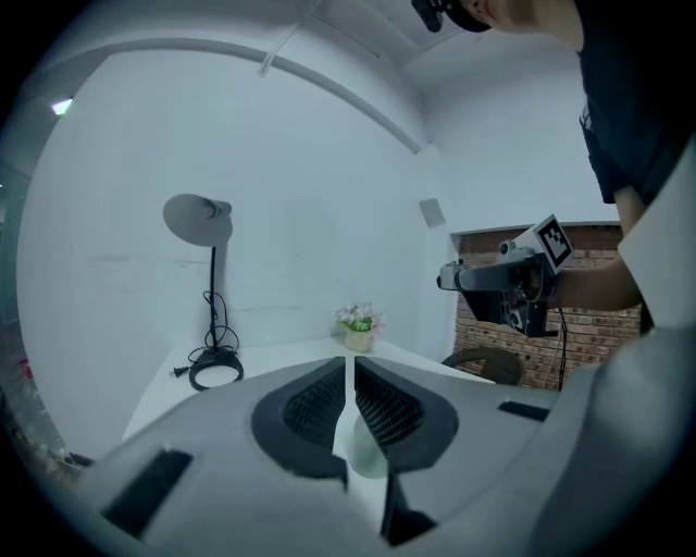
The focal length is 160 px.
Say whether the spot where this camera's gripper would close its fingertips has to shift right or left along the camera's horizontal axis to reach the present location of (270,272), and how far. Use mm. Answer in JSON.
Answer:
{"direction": "left", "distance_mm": 292}

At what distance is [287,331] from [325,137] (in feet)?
3.034

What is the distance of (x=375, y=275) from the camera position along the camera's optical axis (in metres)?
0.874

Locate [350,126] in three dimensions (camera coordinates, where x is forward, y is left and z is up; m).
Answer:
(0.758, -0.013, 0.889)

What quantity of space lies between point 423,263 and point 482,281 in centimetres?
110.2

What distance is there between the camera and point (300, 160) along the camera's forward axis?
1.988 feet

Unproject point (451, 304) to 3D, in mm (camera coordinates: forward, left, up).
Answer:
(1168, -819, -205)

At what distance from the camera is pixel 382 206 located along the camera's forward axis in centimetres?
90.3

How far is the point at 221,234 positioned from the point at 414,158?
1.512 m

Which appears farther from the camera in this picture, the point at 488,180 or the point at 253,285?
the point at 488,180

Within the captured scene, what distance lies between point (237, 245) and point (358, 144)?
2.779ft

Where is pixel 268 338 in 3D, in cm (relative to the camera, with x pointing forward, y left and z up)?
(55.6, 29.9, -22.7)

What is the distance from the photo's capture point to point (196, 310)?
1.351 feet

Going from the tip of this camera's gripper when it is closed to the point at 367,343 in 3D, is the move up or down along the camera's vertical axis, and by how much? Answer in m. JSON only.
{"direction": "down", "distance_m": 0.191}

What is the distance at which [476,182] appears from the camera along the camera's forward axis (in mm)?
924

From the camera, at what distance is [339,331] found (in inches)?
29.04

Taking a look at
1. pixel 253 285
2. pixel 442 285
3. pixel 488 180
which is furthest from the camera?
pixel 488 180

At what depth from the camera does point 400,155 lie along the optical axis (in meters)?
1.032

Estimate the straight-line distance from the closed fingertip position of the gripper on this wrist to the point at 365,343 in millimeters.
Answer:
517

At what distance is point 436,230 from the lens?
3.863 ft

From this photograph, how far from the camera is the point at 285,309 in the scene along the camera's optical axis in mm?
598

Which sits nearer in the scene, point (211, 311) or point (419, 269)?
point (211, 311)

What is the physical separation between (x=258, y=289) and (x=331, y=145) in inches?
30.09

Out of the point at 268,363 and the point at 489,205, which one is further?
the point at 489,205

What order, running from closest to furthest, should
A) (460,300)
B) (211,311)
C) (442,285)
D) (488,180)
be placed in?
(442,285)
(211,311)
(488,180)
(460,300)

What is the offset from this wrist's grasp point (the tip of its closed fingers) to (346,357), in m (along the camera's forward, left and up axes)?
(0.430, 0.015, -0.224)

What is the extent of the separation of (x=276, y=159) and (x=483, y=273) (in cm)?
75.8
